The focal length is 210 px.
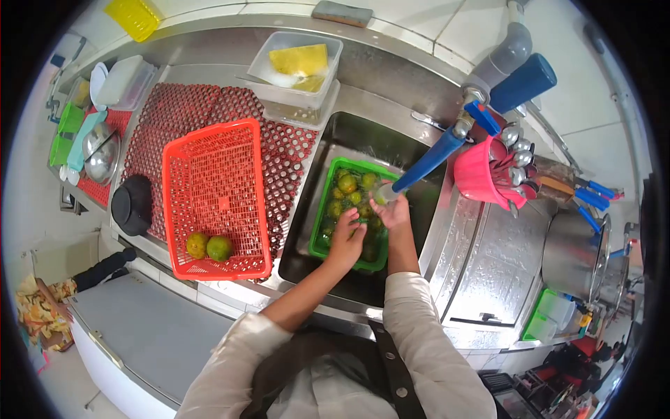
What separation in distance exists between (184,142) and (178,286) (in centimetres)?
166.4

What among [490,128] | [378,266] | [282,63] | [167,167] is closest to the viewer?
[490,128]

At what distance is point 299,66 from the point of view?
30.7 cm

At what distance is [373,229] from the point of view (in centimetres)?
68.6

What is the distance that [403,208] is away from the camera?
1.562 feet

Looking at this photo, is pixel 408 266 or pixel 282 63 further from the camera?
pixel 408 266

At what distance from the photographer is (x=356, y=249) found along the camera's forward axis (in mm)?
369

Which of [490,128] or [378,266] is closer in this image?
[490,128]

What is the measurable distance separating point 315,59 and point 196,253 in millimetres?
454

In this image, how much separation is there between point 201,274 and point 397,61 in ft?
1.809

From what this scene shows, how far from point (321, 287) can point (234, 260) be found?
9.46 inches

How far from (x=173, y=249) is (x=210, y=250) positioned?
0.094 meters

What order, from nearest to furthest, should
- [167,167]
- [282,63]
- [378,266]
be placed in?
1. [282,63]
2. [167,167]
3. [378,266]

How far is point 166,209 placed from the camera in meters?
0.355

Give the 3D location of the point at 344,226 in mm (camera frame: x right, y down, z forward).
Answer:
(24, -1, 399)

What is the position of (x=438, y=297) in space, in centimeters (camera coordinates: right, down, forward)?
(27.3, 17.8, 47.5)

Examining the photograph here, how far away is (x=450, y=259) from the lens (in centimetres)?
46.5

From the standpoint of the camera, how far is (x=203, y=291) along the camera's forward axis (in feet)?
4.765

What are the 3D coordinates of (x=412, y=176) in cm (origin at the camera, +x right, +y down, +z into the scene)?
(10.5, -6.6, 25.7)

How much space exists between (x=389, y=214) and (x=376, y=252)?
195mm

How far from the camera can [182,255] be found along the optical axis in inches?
15.82

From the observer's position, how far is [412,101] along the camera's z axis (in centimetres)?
41.1
